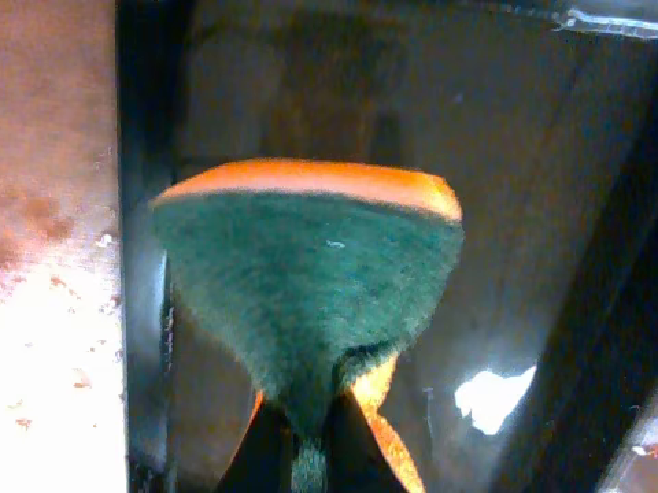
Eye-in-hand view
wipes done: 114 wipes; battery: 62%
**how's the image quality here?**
it's rather blurry and grainy, with blown-out bright spots at the lower left and on the shiny dark surface.

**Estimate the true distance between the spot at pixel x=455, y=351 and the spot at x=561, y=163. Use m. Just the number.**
0.087

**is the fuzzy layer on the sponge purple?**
no, the fuzzy layer is dark green.

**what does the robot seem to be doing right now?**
it seems to be using a gripped sponge to wipe a dark tray, or moving the sponge in or out of it.

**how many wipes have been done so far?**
114 wipes

